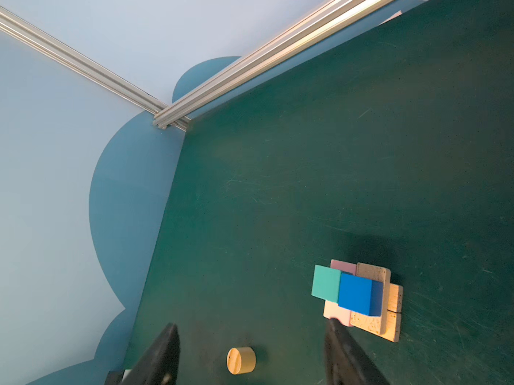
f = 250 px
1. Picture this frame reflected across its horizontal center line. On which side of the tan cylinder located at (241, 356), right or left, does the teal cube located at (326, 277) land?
right
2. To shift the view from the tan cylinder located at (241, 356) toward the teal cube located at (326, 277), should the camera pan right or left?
right
